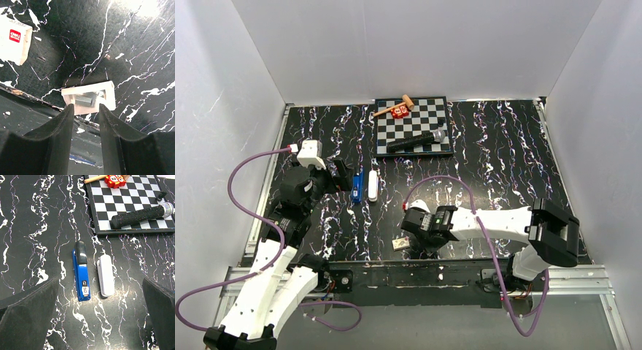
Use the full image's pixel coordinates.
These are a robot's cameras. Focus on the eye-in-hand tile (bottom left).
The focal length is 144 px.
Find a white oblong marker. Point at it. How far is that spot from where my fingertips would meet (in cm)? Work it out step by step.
Where the fingertips would meet: pixel (100, 280), depth ≈ 14.9 cm
White oblong marker: pixel (106, 275), depth ≈ 36.2 cm
Forward = object depth − fingertip depth = 36.2 − 14.9 = 21.3 cm
Right of the fingertips ≈ 1.1 cm
Down from the fingertips ≈ 1.2 cm
Total distance = √(forward² + right² + down²) = √(21.3² + 1.1² + 1.2²) = 21.4 cm
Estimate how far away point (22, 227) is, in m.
0.408
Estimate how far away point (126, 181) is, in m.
0.551
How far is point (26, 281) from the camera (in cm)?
35.7
